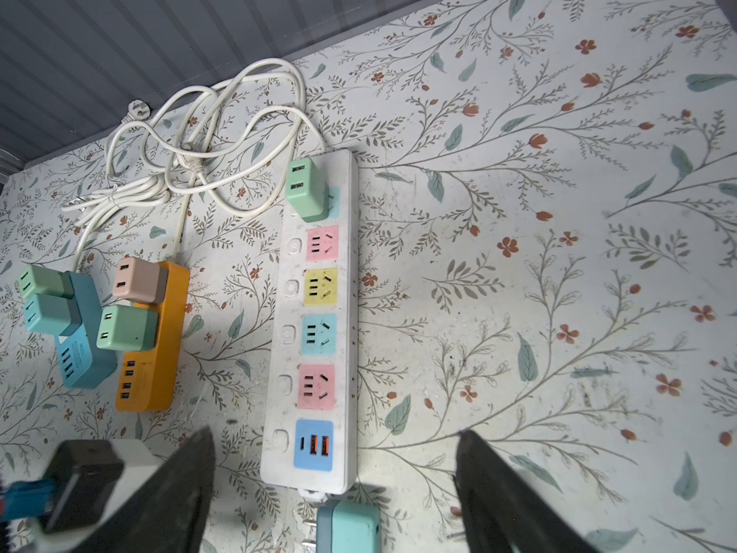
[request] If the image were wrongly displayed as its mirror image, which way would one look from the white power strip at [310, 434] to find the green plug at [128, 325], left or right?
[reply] right
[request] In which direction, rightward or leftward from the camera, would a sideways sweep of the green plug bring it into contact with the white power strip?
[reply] rightward
